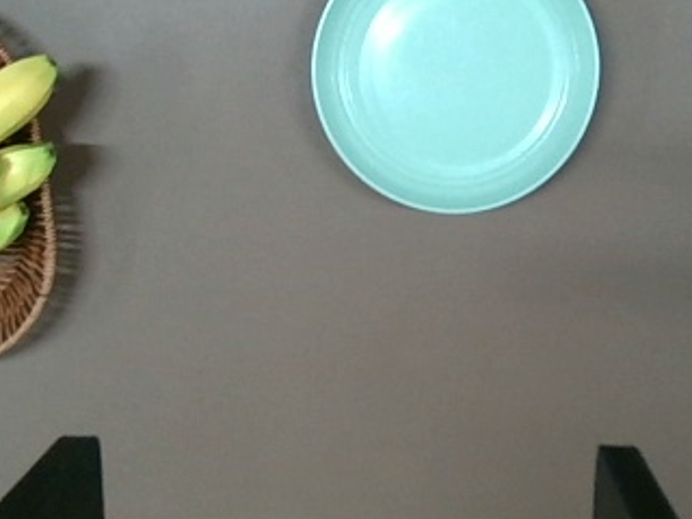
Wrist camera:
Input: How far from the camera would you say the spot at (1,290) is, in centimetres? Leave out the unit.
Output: 67
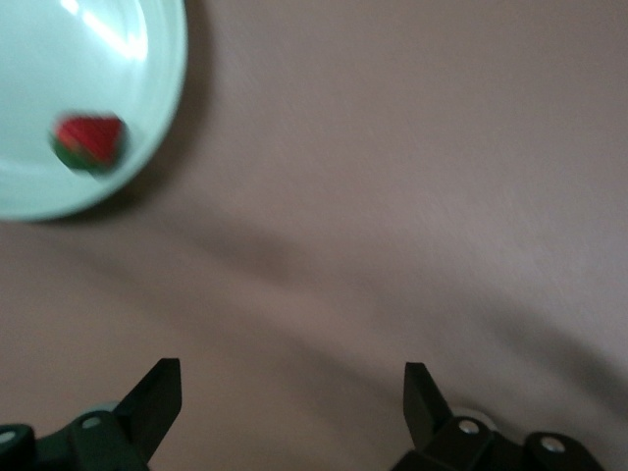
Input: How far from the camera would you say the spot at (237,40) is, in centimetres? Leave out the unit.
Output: 22
